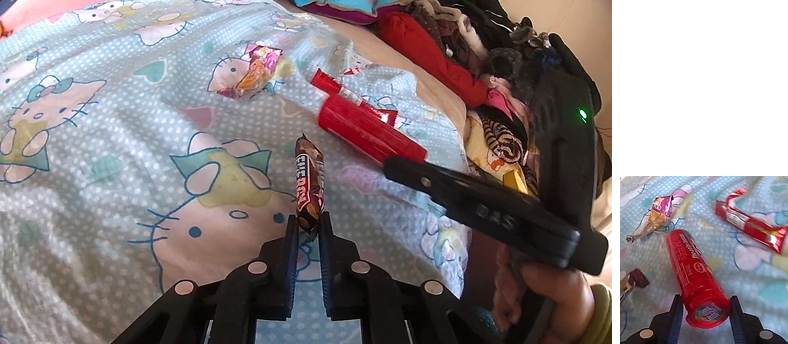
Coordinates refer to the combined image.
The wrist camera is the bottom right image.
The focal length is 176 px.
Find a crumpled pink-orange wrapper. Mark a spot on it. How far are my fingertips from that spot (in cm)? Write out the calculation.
Where the fingertips would meet: at (707, 305), depth ~ 12.9 cm
Crumpled pink-orange wrapper: at (658, 215), depth ~ 22.3 cm
Ahead = object depth - fingertip depth = 22.3 - 12.9 = 9.4 cm
Right of the fingertips ~ -6.4 cm
Down from the fingertips ~ -9.2 cm
Distance = sqrt(ahead**2 + right**2 + down**2) = sqrt(9.4**2 + (-6.4)**2 + (-9.2)**2) = 14.6 cm
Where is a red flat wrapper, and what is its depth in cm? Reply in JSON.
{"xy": [750, 223], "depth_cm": 18.2}
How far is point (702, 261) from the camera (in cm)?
13.4
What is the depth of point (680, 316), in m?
0.102
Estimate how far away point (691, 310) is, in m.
0.105
